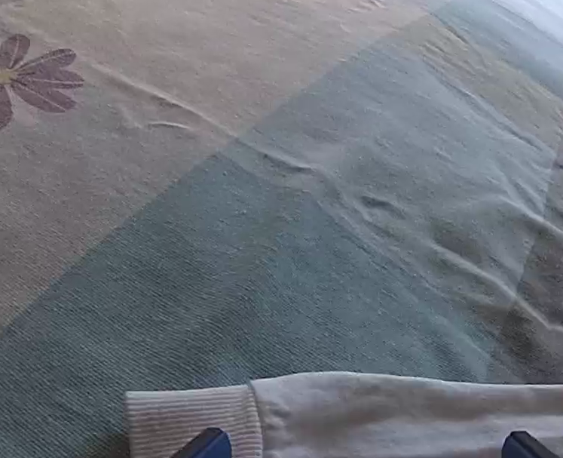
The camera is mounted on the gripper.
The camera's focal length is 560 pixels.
What's the depth of the point at (15, 29) in this frame?
A. 13 centimetres
B. 34 centimetres
C. 21 centimetres
B.
Along the viewing direction, how far away is the point at (527, 350)?
A. 39 centimetres
B. 62 centimetres
C. 25 centimetres
C.
Quick sanity check: the point at (246, 241) more than 30 centimetres out from the camera?
A. Yes
B. No
B.
